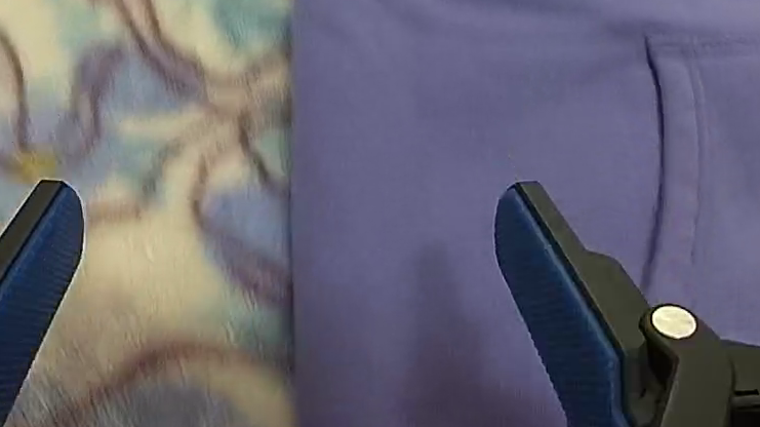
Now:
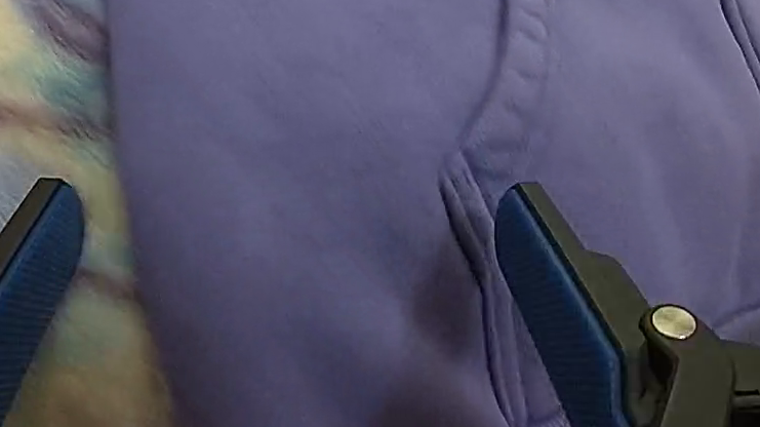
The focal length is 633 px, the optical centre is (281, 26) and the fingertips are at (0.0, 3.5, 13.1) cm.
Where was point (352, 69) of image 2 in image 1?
[506, 319]
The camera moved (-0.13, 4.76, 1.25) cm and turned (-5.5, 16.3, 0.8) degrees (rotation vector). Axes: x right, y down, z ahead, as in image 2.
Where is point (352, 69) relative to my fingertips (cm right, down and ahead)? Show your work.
Same point in image 1: (506, 319)
Lens distortion: too large to triangulate
Estimated depth ~ 13.7 cm
Right of the camera = (x - centre x) * depth / focal length = (352 - 281) * 13.7 / 633 = 1.5 cm
Down from the camera = (y - centre y) * depth / focal length = (69 - 26) * 13.7 / 633 = 0.9 cm
Offset = (right, down, depth) - fingertips = (1.5, 0.9, 13.7) - (0.0, 3.5, 13.1) = (1.5, -2.6, 0.6) cm
Between the fingers? no
